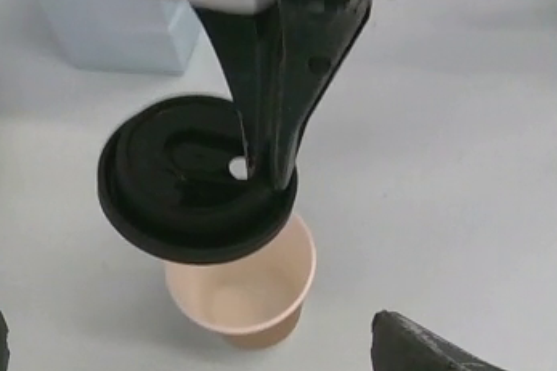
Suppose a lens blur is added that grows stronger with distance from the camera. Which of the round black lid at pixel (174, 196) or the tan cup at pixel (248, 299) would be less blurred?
the round black lid

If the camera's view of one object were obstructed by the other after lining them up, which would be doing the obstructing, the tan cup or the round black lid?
the round black lid

